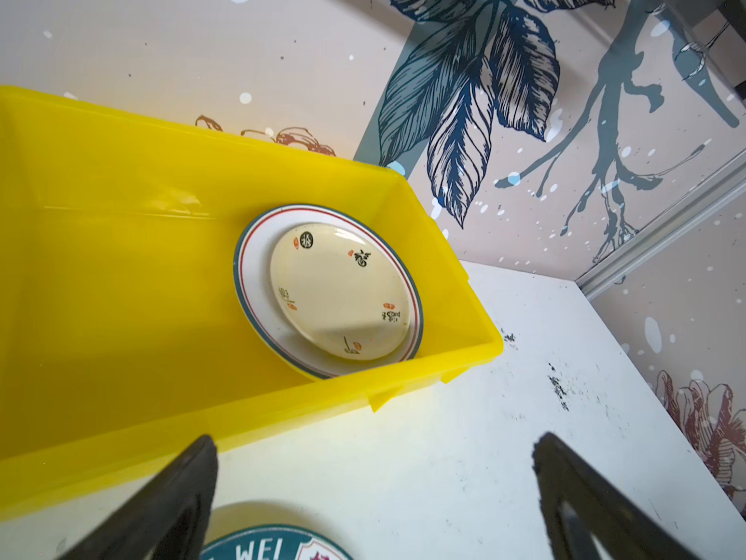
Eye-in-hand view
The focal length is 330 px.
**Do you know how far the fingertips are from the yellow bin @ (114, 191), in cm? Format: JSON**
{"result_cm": 31.7}

